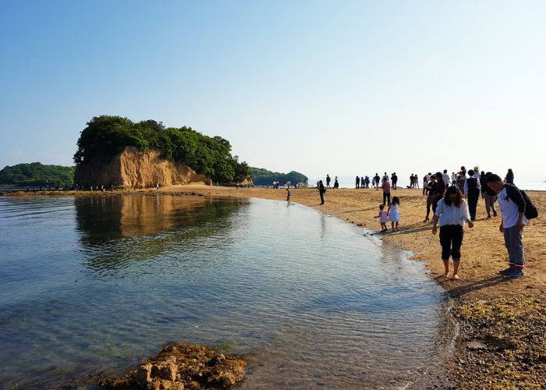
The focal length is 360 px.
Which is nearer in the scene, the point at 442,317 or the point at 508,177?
the point at 442,317

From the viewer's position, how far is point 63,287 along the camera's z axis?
32.6ft

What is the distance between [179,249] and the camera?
48.5 feet

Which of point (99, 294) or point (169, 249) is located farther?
point (169, 249)

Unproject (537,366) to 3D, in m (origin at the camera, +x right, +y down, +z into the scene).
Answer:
(3.46, 2.25, 4.73)

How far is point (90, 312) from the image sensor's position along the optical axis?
7895 millimetres

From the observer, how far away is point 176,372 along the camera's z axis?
4930 mm

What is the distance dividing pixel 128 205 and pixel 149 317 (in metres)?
37.0

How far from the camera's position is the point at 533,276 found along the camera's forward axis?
848cm

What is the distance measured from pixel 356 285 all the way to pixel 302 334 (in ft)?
10.9

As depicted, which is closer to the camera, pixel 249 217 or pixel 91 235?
pixel 91 235

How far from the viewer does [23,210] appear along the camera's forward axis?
36250 mm

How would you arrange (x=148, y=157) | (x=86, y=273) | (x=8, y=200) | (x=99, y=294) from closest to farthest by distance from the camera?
(x=99, y=294) < (x=86, y=273) < (x=8, y=200) < (x=148, y=157)

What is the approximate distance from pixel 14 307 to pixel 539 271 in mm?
12510

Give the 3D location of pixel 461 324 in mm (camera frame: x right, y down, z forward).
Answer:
(3373, 2325, 6457)

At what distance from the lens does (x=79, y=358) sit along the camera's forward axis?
5.75 m

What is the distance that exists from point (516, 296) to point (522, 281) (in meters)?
1.18

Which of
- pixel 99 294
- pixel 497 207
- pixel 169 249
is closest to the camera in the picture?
pixel 99 294

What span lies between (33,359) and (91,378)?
4.67ft

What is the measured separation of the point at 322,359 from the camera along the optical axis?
5492mm

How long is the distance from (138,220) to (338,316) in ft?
71.9

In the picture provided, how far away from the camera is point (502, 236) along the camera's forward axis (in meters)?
13.6

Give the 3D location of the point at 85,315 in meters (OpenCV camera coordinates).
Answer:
(-4.02, 2.58, 7.73)
